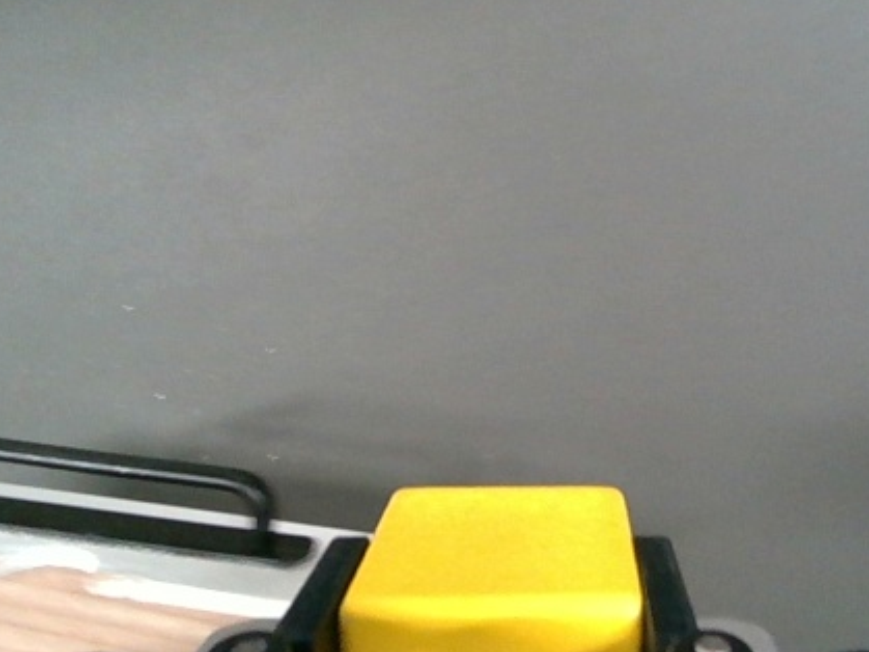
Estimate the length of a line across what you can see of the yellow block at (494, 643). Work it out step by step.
Actual size ≈ 4.8 cm
Edge pixels: (343, 643), (641, 643)
Apparent size = 641 − 343 = 298 px
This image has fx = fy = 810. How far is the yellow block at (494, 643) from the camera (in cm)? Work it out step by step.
Depth = focal length × actual size / apparent size = 810 × 4.8 / 298 = 13.0 cm
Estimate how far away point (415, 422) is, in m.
0.50
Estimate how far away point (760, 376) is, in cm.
48.4
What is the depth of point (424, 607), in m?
0.13
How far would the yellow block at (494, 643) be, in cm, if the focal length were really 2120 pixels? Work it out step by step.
Depth = focal length × actual size / apparent size = 2120 × 4.8 / 298 = 34.1 cm
